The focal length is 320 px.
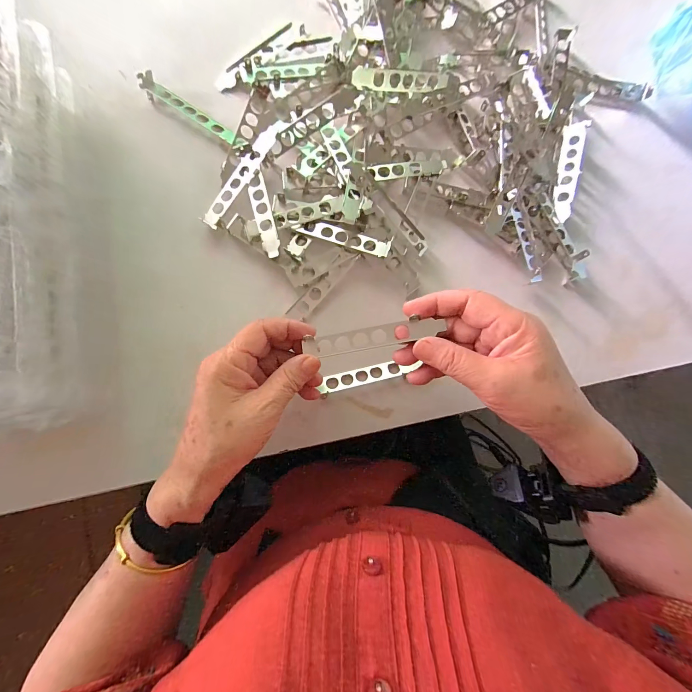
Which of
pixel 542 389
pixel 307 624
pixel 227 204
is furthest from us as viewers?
pixel 227 204

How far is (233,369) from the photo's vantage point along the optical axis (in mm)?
233

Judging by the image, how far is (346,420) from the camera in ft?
1.07

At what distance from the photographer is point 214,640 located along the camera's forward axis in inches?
8.01

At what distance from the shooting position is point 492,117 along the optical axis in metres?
0.36

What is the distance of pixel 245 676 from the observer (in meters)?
0.17

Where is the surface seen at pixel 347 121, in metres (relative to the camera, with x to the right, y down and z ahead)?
(0.001, -0.248, 0.352)

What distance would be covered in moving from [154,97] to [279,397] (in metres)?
0.35

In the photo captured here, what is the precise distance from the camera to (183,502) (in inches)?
8.70

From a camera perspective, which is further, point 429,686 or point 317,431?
point 317,431

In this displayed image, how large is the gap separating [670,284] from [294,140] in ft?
1.52

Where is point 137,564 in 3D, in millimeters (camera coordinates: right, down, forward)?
(-149, 156, 227)

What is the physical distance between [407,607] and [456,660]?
33 millimetres

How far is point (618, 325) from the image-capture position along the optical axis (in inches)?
14.12

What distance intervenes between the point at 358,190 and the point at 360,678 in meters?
0.37

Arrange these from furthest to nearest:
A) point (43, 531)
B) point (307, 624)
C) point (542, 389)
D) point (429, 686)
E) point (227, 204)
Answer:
point (43, 531) > point (227, 204) > point (542, 389) > point (307, 624) > point (429, 686)

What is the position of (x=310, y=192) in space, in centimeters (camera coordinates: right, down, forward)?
(-3.8, -16.5, 34.2)

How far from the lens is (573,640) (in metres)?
0.18

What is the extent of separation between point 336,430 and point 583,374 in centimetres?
27.7

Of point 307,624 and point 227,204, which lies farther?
point 227,204

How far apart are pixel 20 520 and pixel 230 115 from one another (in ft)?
2.48

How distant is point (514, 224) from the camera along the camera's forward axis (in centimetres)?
34.6

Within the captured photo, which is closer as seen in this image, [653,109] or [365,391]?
[365,391]
